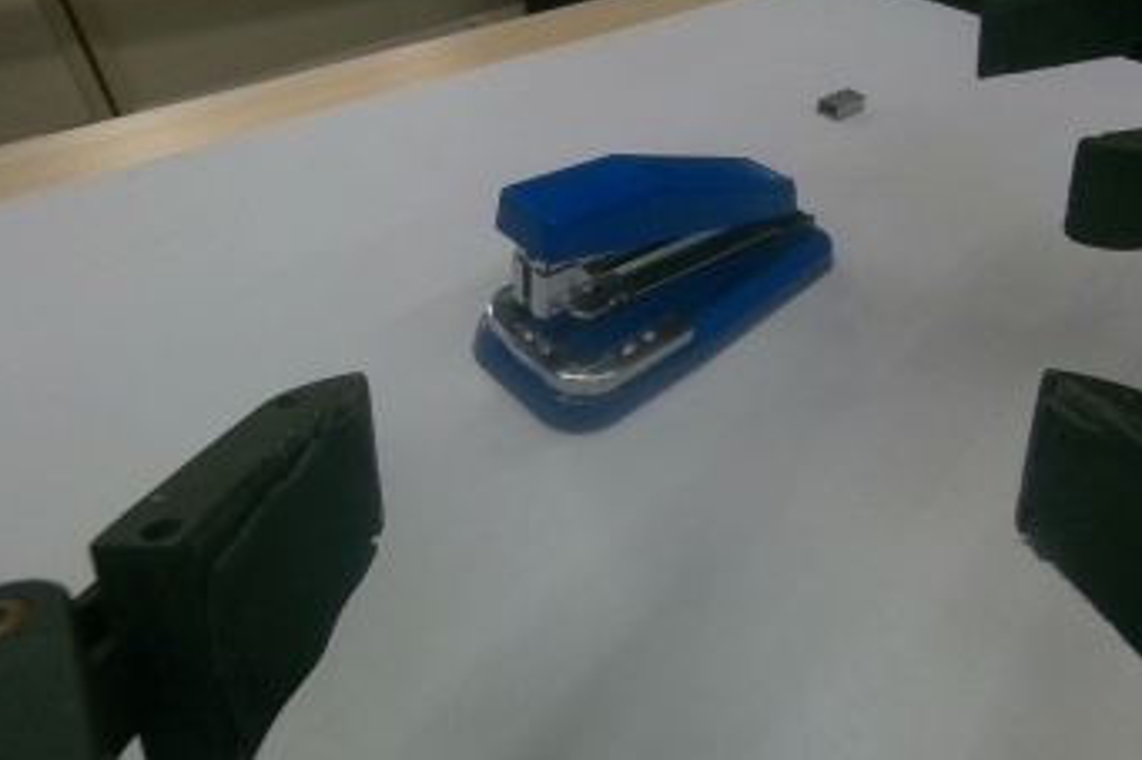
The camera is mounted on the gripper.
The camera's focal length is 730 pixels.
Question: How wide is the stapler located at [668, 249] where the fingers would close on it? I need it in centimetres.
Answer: 7.2 cm

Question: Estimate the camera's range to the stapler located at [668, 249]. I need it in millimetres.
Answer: 227 mm

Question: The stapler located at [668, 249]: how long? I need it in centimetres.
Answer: 11.2 cm

